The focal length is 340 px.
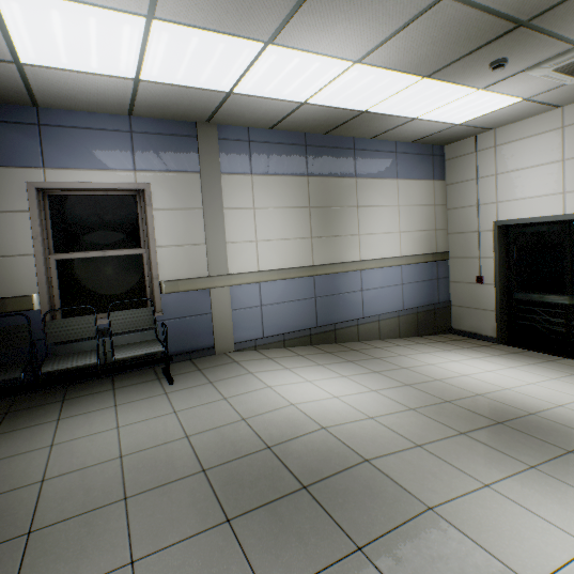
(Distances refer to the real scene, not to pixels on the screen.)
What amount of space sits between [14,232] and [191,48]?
9.29ft

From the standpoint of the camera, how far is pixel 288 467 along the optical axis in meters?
2.40

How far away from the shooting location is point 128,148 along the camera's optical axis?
4.19 meters

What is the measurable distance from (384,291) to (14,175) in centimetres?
583

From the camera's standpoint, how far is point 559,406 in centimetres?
366

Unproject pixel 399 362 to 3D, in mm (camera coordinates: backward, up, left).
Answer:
(-4985, -1049, -1560)

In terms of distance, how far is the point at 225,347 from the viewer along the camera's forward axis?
16.5ft

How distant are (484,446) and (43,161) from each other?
17.0ft

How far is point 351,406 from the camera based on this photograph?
3344 millimetres

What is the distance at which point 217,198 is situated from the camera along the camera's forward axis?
4.78 m

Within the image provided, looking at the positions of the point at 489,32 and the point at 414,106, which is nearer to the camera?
the point at 489,32

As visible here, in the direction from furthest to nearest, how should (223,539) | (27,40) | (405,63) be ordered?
1. (405,63)
2. (27,40)
3. (223,539)

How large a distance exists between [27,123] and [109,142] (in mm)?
862

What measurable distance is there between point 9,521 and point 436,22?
4.72 meters

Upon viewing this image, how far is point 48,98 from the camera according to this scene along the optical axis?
3494 millimetres

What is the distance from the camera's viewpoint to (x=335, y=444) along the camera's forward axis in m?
2.65

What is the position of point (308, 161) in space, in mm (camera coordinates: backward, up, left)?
(-5511, 2058, -335)

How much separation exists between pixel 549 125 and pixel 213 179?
5.32 metres

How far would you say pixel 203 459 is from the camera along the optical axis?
2.53m

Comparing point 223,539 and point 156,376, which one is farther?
point 156,376

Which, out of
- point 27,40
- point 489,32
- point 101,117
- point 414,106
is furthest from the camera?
point 414,106

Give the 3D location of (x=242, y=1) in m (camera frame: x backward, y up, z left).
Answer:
(-2.36, 2.08, 0.33)

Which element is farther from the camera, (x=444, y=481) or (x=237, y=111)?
(x=237, y=111)
